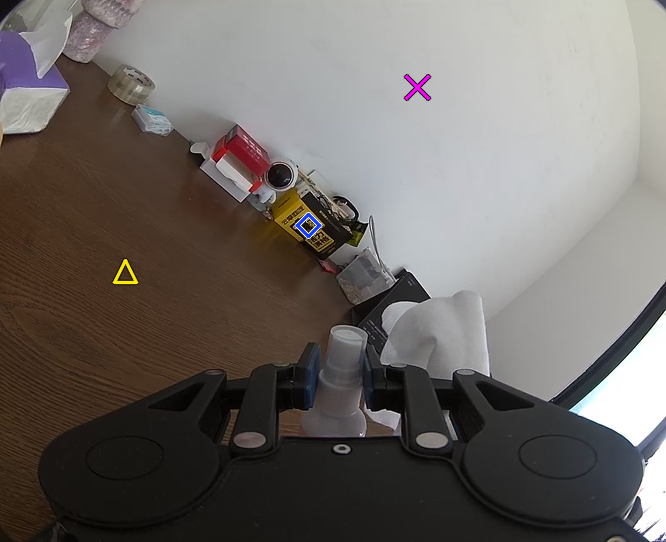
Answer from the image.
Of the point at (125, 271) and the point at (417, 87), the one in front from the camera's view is the point at (125, 271).
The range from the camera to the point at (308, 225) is 75 cm.
